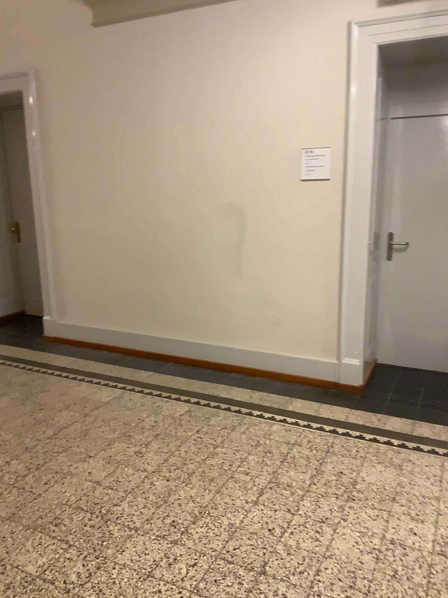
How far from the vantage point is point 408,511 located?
2.32 meters

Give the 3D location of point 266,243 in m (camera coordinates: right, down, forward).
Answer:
(0.33, -0.38, 3.78)

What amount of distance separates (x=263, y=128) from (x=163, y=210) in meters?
1.08

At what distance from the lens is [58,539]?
2.18 m

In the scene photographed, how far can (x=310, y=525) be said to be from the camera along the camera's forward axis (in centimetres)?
224

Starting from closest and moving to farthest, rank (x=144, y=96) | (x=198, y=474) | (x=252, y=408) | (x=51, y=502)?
(x=51, y=502) < (x=198, y=474) < (x=252, y=408) < (x=144, y=96)

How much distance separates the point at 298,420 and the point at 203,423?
2.04ft

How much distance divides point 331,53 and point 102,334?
3019 mm

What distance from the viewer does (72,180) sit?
14.8 ft

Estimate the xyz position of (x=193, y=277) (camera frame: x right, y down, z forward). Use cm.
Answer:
(-24, -12, 413)

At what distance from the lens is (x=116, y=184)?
14.1 feet

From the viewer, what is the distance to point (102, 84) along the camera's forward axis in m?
4.16

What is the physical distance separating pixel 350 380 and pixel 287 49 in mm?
2380

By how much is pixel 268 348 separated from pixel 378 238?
1.20 meters

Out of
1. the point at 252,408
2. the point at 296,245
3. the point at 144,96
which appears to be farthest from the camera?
the point at 144,96

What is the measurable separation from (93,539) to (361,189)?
8.63 ft

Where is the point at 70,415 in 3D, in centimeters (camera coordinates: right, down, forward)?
(-103, 83, 333)

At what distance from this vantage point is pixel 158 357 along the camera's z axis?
437 cm

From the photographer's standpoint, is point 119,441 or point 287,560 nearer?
point 287,560

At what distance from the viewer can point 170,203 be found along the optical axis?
4086 millimetres

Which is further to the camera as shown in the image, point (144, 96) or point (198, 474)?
point (144, 96)

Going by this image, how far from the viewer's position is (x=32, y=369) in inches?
166

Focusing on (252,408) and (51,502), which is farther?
(252,408)
